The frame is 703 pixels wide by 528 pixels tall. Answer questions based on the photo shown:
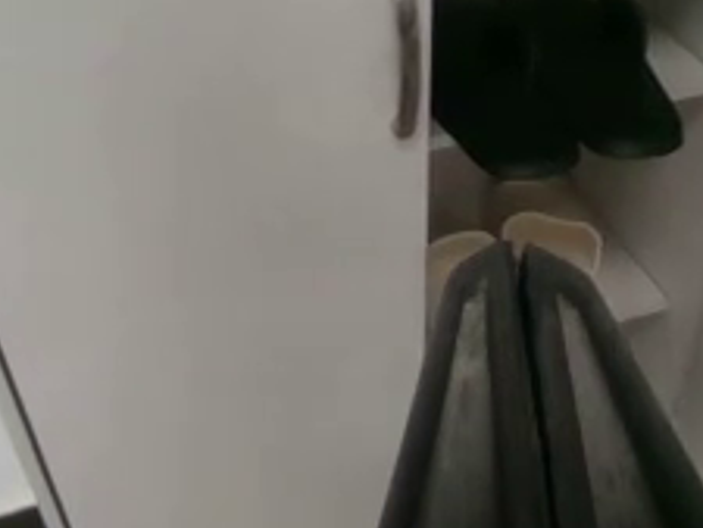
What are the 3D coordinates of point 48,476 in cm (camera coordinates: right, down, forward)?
(-15.6, 11.1, 54.4)

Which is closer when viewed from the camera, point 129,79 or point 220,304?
point 129,79

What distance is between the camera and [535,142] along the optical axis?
21.74 inches

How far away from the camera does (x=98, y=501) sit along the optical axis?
0.57 meters

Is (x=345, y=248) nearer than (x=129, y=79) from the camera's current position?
No

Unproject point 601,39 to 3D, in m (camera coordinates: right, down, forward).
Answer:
(0.150, -0.134, 0.615)

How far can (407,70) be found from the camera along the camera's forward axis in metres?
0.46

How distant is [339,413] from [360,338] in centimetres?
5.7

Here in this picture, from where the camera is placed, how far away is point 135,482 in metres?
0.57

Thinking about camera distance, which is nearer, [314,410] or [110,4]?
[110,4]

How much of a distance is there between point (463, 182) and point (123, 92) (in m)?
0.42

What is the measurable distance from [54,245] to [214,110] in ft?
0.30

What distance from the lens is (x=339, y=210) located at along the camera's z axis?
1.645 feet

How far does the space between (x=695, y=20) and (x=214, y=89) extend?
340mm

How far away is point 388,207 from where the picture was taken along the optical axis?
0.51 m

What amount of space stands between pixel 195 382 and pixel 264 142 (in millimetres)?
144

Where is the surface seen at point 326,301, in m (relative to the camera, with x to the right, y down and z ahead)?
(-0.012, 0.019, 0.534)

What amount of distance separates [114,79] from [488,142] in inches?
8.42

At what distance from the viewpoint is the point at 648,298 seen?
747 millimetres

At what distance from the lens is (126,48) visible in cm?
41.4

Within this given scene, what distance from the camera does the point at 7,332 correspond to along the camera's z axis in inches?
18.76
